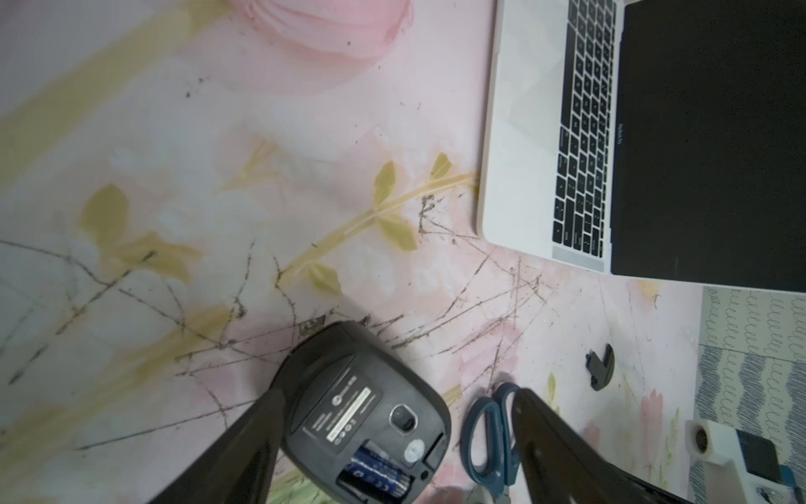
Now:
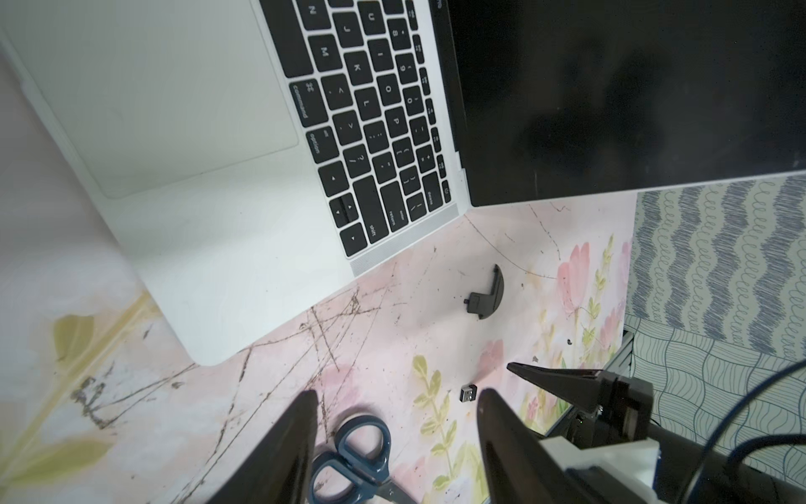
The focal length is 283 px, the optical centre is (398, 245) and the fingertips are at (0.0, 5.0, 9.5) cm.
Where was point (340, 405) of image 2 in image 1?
[504, 363]
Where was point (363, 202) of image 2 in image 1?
[567, 214]
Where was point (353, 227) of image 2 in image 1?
[559, 224]
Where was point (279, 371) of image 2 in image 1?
[491, 291]
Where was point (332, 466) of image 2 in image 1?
[483, 420]
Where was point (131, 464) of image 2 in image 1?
[414, 272]
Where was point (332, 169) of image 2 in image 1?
[561, 181]
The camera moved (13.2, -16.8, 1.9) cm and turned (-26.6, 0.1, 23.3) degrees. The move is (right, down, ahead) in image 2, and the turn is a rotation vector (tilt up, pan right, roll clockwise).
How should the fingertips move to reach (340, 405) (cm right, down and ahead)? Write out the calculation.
Same point in image 1: (504, 363)
Lens distortion: small
Corrected for the turn = (504, 363) rotated by (26.6, -0.1, -23.3) degrees = (509, 180)
Shift in y = 180 - 405 = -225 px
Pixels from centre = 180 - 245 = -65 px
Depth = (focal length × move down - pixels from centre × move ahead) / shift = (283 × (-16.8) - (-65) × 1.9) / (-225) = (-4754.4 - (-123.5)) / (-225) = -4630.9 / (-225) = 20.6 cm
Right of the camera ≈ -4.2 cm
Down from the camera ≈ 10.9 cm
Offset = (right, down, depth) - fingertips = (-4.2, 10.9, 20.6) - (0.0, 5.0, 9.5) = (-4.2, 5.9, 11.1) cm
Would closing now pinch that exact spot? no
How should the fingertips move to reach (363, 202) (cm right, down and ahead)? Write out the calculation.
Same point in image 1: (567, 214)
Lens distortion: small
Corrected for the turn = (567, 214) rotated by (26.6, -0.1, -23.3) degrees = (546, -23)
Shift in y = -23 - 202 = -225 px
Pixels from centre = -23 - 245 = -268 px
Depth = (focal length × move down - pixels from centre × move ahead) / shift = (283 × (-16.8) - (-268) × 1.9) / (-225) = (-4754.4 - (-509.2)) / (-225) = -4245.2 / (-225) = 18.9 cm
Right of the camera ≈ -2.3 cm
Down from the camera ≈ -2.7 cm
Offset = (right, down, depth) - fingertips = (-2.3, -2.7, 18.9) - (0.0, 5.0, 9.5) = (-2.3, -7.7, 9.4) cm
Would closing now pinch that exact spot? no
